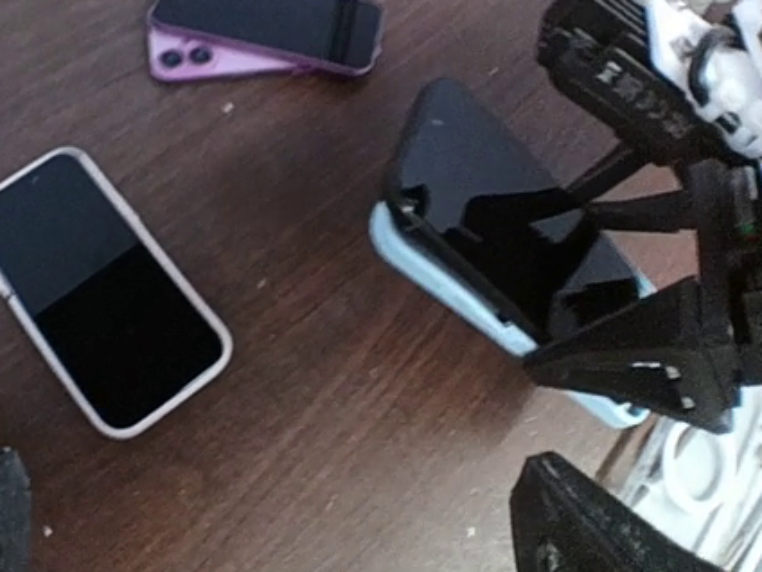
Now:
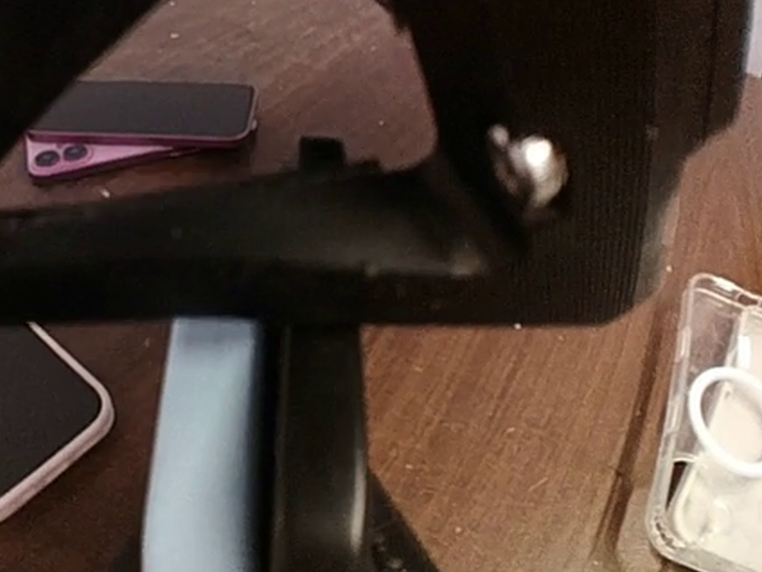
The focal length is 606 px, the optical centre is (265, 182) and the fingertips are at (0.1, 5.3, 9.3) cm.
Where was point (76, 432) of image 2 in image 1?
[203, 368]
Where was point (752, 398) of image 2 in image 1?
[716, 442]
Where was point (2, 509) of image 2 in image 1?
[138, 431]
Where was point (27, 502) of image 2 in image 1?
[155, 423]
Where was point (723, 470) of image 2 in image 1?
[670, 500]
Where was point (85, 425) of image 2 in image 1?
[211, 361]
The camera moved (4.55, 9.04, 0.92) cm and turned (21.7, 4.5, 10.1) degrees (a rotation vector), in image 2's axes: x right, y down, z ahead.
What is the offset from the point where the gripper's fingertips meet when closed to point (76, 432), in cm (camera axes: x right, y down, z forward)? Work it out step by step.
Same point in image 1: (203, 368)
Lens distortion: large, but it has little effect on this depth
With the camera's turn undone = (203, 368) rotated by (-21.7, -4.5, -10.1) degrees = (200, 687)
Parallax in y = 687 - 432 = 255 px
Pixels from centre = 687 - 182 = 505 px
Depth = (focal length * move down - pixels from centre * move ahead) / parallax = (606 * 9.04 - 505 * 0.92) / 255 = (5478.24 - 464.6) / 255 = 5013.64 / 255 = 19.7 cm
Right of the camera ≈ -6.7 cm
Down from the camera ≈ 8.9 cm
From the fingertips = (right, down, depth) - fingertips = (-6.7, 8.9, 19.7) - (0.1, 5.3, 9.3) = (-6.8, 3.6, 10.4) cm
Between the fingers? no
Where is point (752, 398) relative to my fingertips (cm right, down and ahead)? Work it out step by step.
Same point in image 1: (716, 442)
Lens distortion: large, but it has little effect on this depth
With the camera's turn undone = (716, 442) rotated by (-21.7, -4.5, -10.1) degrees = (810, 644)
Parallax in y = 644 - 398 = 246 px
Pixels from centre = 644 - 182 = 462 px
Depth = (focal length * move down - pixels from centre * move ahead) / parallax = (606 * 9.04 - 462 * 0.92) / 246 = (5478.24 - 425.04) / 246 = 5053.2 / 246 = 20.5 cm
Right of the camera ≈ 22.5 cm
Down from the camera ≈ 10.0 cm
From the fingertips = (right, down, depth) - fingertips = (22.5, 10.0, 20.5) - (0.1, 5.3, 9.3) = (22.4, 4.7, 11.2) cm
Between the fingers? no
